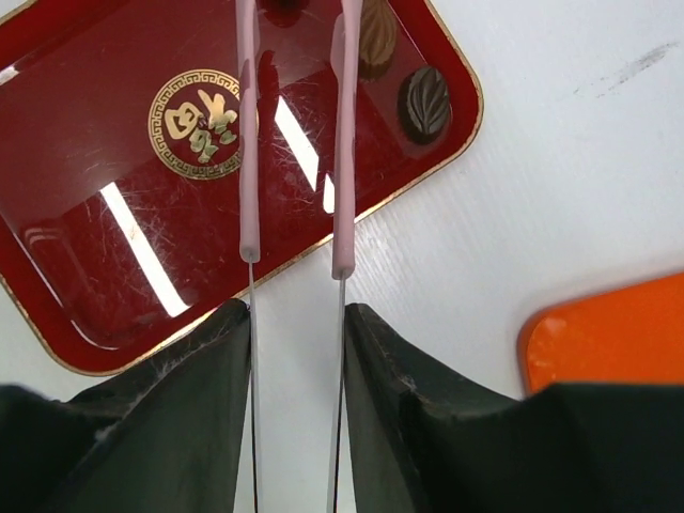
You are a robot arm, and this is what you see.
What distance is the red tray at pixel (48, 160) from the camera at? 21.8 cm
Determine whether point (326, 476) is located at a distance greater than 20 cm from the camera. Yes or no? yes
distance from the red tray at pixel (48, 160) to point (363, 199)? 15.9 cm
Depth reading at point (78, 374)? 22.5 cm
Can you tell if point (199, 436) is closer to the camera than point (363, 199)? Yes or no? yes
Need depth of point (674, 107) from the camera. 25.0 cm
